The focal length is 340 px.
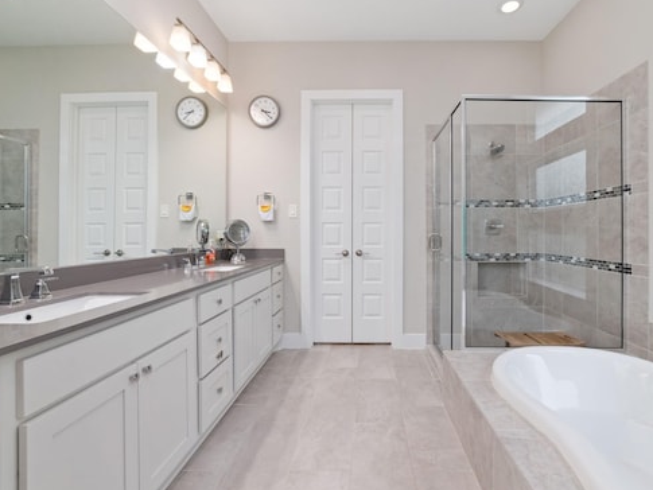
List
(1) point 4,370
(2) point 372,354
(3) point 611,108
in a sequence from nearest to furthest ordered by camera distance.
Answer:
1. (1) point 4,370
2. (3) point 611,108
3. (2) point 372,354

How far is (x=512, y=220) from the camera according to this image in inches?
99.7

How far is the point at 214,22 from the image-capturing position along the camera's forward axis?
293 centimetres

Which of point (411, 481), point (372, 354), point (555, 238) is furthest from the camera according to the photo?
point (372, 354)

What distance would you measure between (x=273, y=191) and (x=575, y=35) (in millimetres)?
2714

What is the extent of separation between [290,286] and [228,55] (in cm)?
218

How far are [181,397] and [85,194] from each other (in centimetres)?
107

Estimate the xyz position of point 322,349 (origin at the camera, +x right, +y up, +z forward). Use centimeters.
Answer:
(-1, -94, 319)

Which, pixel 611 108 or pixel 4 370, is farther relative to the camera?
pixel 611 108

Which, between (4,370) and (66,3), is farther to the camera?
(66,3)

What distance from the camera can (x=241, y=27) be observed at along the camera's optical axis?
2967 mm

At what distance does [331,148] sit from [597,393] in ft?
8.76

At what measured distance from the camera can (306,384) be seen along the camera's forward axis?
98.0 inches

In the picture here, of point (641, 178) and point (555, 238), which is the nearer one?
point (641, 178)

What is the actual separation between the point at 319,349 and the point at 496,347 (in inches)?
63.6

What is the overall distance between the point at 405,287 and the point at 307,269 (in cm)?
91

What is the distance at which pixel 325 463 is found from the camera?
166cm

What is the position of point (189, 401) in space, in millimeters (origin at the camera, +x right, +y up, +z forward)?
(-590, -688, 1621)

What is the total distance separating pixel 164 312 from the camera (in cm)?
146

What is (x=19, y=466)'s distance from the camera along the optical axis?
0.90 m

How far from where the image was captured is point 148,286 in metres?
1.76

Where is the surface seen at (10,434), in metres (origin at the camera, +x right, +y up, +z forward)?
(-0.71, -0.43, 0.88)

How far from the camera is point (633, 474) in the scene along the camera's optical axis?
1216 millimetres
